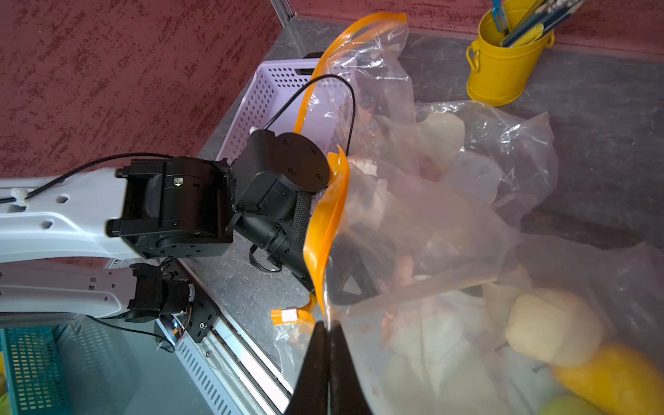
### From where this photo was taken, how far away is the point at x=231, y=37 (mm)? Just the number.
670

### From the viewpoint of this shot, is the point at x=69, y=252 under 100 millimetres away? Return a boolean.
false

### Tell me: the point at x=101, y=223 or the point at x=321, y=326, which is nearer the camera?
point at x=321, y=326

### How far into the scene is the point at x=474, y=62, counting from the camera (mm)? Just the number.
385

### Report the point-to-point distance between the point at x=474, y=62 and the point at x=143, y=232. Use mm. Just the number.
497

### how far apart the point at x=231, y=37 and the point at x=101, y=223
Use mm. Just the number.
688

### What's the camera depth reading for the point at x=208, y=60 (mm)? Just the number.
646

